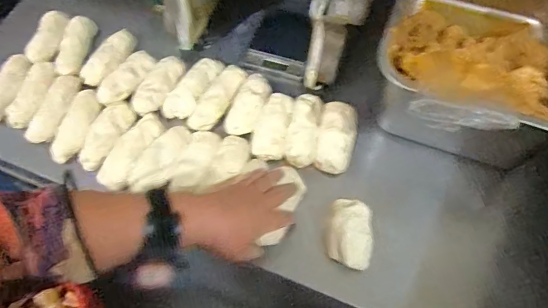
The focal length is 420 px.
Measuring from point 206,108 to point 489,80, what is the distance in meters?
0.388

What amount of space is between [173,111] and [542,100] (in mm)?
500

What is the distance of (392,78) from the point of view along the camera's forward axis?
20.07 inches

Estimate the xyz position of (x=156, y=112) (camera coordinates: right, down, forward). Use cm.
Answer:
(-18.0, -6.4, 64.7)

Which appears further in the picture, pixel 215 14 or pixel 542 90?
pixel 215 14

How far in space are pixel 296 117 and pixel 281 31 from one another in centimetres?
21.1

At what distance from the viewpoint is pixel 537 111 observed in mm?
503

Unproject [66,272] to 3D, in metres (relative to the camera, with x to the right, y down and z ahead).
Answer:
(-0.196, 0.112, 0.398)

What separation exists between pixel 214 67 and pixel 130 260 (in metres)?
0.351

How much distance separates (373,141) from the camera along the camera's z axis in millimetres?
659

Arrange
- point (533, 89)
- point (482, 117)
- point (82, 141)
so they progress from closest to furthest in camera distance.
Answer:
point (482, 117) → point (533, 89) → point (82, 141)

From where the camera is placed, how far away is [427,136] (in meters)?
0.625

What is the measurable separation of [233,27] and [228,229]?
40.7 centimetres

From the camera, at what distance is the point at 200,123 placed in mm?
638

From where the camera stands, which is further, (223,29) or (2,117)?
(223,29)

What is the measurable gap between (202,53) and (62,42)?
22.4 cm

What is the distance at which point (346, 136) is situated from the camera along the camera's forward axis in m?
0.605

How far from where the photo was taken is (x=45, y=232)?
37.4 centimetres

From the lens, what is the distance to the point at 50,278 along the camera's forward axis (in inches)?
15.56

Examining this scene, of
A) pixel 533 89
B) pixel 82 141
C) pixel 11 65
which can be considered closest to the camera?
pixel 533 89

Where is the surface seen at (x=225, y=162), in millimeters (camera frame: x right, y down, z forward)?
(-68, 12, 596)

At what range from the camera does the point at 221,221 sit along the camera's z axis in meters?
0.472
